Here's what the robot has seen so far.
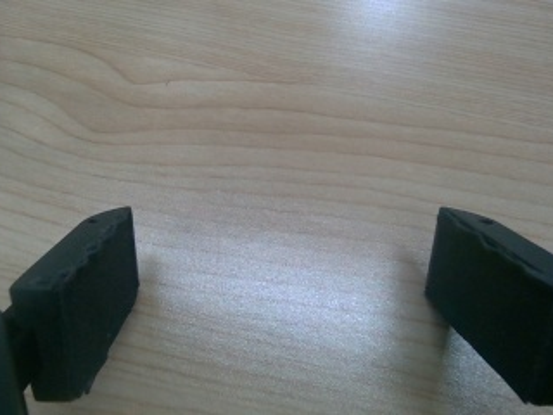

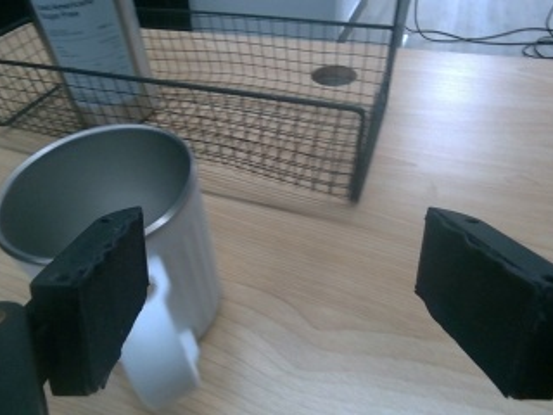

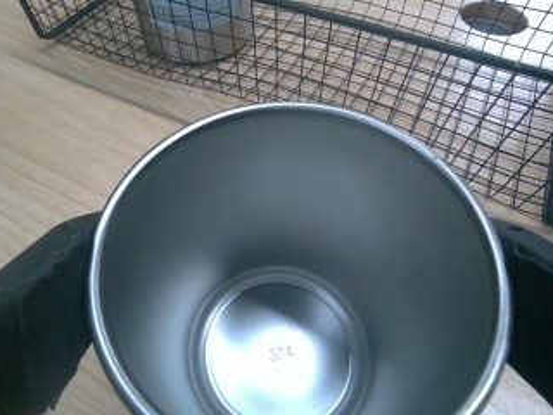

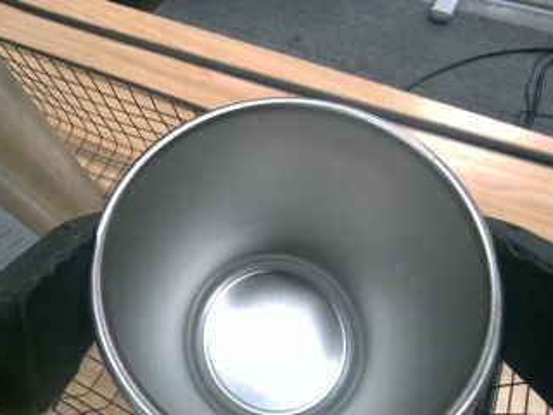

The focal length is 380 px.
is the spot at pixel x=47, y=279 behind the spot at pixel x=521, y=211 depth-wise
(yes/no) No
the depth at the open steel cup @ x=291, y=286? ~12.3 cm
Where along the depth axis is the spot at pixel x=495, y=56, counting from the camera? ~123.2 cm
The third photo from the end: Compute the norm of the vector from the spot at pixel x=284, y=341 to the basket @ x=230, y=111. ~24.4 cm
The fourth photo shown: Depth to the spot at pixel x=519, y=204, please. ~24.2 cm
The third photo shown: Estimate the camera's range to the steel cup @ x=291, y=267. ~11.9 cm
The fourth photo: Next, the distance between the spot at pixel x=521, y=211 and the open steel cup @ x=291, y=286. ~18.7 cm
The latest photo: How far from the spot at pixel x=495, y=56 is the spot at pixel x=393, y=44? ~31.5 cm
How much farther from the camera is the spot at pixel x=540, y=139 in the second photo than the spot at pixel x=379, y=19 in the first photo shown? 16.2 cm
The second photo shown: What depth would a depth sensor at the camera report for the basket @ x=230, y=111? ~37.6 cm
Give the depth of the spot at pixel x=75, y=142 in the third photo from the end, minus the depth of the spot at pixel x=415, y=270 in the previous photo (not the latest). 8.6 cm
